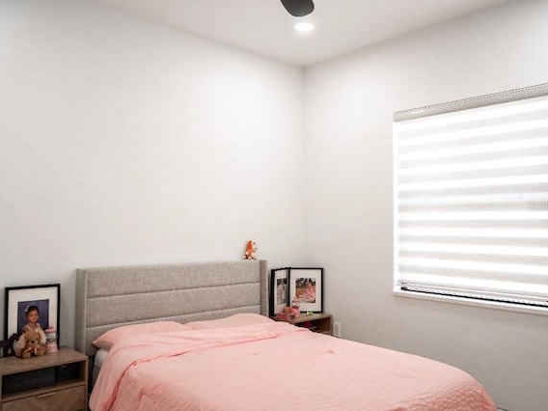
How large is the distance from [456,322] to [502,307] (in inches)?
14.8

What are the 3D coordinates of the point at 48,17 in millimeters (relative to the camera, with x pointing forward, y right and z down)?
(3103, -1485, -1237)

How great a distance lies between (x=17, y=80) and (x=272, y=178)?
223 centimetres

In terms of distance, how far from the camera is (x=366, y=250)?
13.4ft

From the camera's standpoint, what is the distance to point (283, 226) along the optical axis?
450 cm

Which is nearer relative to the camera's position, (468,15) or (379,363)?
(379,363)

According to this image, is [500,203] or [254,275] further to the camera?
[254,275]

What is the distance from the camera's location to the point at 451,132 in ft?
11.7

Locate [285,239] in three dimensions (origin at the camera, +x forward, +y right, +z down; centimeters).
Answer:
(450, 11, 33)

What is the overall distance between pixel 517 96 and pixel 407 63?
3.17ft

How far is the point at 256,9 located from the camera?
3.43 m

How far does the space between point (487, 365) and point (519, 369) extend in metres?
0.21

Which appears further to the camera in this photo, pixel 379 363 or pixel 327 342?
pixel 327 342

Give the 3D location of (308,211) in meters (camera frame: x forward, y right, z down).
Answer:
(4.65, 0.34, 0.06)

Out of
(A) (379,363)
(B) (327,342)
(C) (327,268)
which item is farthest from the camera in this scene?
(C) (327,268)

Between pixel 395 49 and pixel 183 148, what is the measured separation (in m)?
1.94

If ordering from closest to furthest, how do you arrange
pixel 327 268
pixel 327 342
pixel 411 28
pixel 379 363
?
1. pixel 379 363
2. pixel 327 342
3. pixel 411 28
4. pixel 327 268

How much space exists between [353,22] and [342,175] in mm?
1324

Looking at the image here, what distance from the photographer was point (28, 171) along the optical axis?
299 centimetres

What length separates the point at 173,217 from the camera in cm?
368

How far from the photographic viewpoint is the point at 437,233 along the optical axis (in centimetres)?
363

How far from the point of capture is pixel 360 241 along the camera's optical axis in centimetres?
414

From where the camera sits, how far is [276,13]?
3494mm
